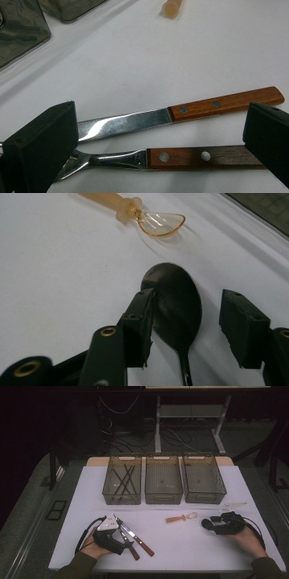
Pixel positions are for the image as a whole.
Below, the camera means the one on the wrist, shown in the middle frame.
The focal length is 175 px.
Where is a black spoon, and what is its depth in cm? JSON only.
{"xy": [172, 293], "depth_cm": 9.4}
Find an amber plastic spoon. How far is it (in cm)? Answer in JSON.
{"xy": [160, 223], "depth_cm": 14.4}
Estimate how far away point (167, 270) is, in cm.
10.2
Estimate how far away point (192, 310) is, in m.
0.092
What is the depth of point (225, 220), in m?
0.143
